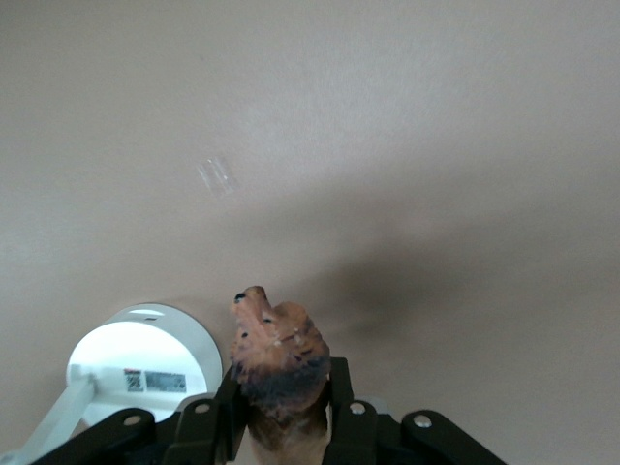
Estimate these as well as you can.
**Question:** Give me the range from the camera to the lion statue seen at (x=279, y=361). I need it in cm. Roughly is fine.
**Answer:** 13

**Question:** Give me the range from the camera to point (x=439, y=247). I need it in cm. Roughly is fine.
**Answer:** 29

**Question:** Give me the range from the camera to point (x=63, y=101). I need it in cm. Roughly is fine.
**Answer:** 29

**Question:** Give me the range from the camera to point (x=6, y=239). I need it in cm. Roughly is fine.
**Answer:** 32

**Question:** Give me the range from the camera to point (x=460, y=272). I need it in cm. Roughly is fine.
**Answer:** 29

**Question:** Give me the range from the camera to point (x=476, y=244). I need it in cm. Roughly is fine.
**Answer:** 29

